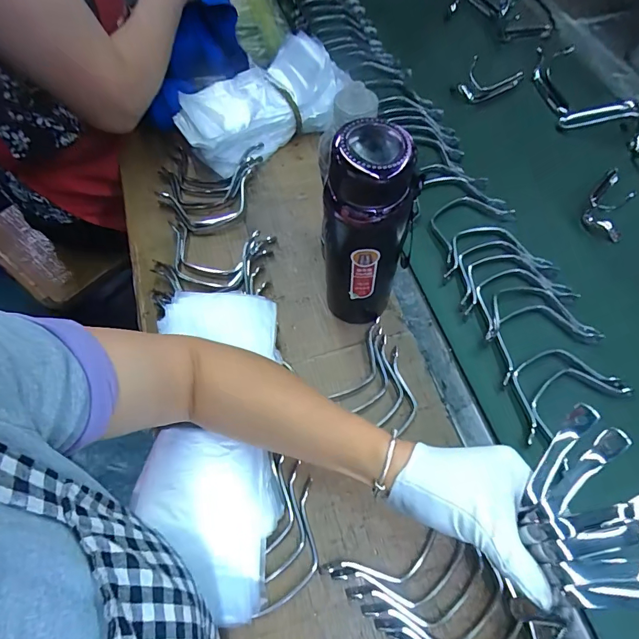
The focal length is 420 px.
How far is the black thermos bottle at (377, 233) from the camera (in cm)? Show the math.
Opposite edges: (385, 120), (349, 323)
Actual span ≈ 20.8 cm
Span in the image = √((385 − 349)² + (323 − 120)²) = 206 px
Distance from the camera = focal length × actual span ÷ span in the image = 420 × 20.8 ÷ 206 = 42.4 cm
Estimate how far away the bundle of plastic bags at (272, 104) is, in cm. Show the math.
Opposite edges: (191, 146), (337, 66)
Actual span ≈ 25.0 cm
Span in the image = √((337 − 191)² + (146 − 66)²) = 166 px
Distance from the camera = focal length × actual span ÷ span in the image = 420 × 25.0 ÷ 166 = 63.3 cm
